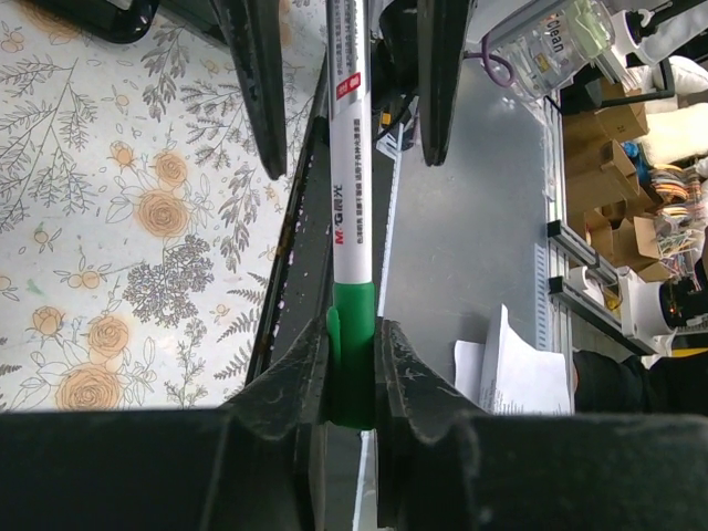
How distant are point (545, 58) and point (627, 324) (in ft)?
1.809

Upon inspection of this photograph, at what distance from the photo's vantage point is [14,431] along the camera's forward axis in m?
0.033

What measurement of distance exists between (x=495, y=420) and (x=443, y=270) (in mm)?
600

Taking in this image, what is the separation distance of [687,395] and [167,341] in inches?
42.20

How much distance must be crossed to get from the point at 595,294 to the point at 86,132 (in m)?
0.899

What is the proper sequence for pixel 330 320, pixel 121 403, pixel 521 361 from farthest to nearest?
pixel 521 361 > pixel 121 403 > pixel 330 320

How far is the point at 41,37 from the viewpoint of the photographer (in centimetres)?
36.1

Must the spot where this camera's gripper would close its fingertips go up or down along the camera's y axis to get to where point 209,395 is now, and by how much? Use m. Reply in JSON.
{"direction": "down", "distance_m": 0.084}

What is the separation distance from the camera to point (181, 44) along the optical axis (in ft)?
1.441

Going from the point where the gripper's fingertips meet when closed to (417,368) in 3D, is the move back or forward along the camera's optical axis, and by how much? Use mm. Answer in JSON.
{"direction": "back", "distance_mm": 50}

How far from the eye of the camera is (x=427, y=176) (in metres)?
0.647

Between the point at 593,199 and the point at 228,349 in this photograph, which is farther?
the point at 593,199

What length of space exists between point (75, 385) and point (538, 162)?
845 millimetres

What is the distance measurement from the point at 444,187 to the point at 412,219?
0.099 m

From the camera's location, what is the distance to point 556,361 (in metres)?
0.767

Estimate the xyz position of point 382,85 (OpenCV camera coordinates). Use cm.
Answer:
(3.2, -20.2, 53.4)

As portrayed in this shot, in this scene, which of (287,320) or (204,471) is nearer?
(204,471)

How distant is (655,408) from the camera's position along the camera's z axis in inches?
39.60

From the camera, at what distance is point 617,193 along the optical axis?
230.7cm

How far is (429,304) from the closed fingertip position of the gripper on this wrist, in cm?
45.0

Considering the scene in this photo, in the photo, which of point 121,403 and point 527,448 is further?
point 121,403

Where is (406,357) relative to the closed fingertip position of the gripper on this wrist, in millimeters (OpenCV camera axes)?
(10, 0, -43)

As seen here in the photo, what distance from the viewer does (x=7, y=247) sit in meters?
0.317

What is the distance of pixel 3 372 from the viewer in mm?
300

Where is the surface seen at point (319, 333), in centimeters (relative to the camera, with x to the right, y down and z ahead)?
(-0.9, 1.8, 12.5)

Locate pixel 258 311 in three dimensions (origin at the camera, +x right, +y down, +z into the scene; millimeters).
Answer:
(-86, 41, 432)

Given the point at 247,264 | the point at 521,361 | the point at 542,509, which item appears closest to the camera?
the point at 542,509
